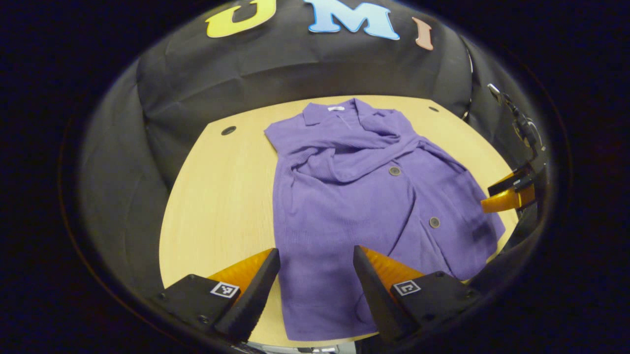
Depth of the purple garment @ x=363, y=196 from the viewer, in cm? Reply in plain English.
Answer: From the lens, the purple garment @ x=363, y=196 is about 25.1 cm away.
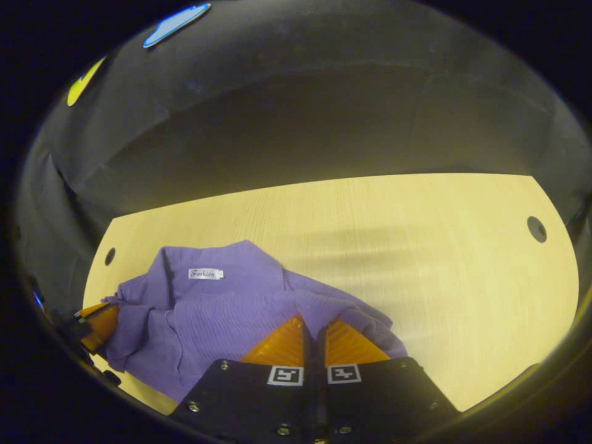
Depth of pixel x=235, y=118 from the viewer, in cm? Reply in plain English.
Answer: From the lens, pixel x=235, y=118 is about 22.2 cm away.
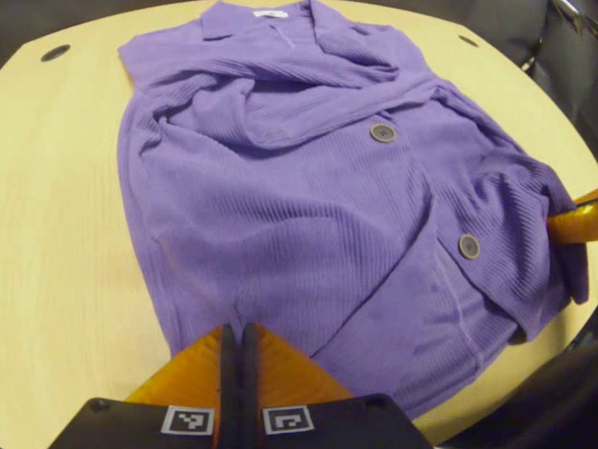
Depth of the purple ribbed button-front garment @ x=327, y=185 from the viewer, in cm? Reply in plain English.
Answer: From the lens, the purple ribbed button-front garment @ x=327, y=185 is about 21.3 cm away.
